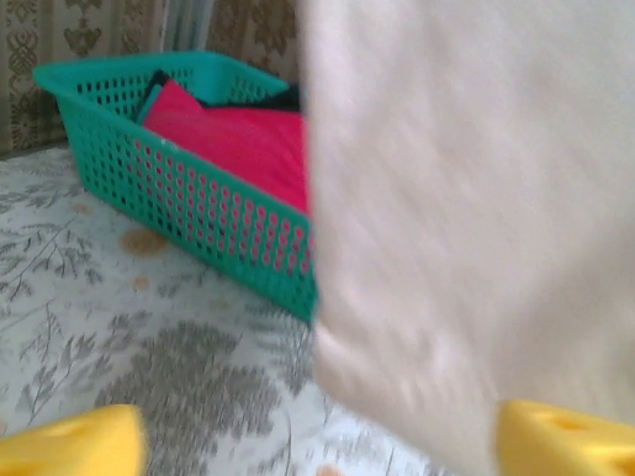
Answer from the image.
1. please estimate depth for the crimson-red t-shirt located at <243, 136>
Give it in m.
0.478m.
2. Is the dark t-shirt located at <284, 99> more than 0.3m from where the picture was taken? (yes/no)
Yes.
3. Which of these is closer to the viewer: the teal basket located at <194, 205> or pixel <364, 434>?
Pixel <364, 434>.
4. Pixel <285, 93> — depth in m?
0.542m.
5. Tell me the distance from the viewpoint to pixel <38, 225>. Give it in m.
0.391m.
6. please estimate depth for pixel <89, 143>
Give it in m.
0.402m.
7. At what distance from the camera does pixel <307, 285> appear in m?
0.368m.
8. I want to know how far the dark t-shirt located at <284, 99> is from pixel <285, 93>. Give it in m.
0.013m.
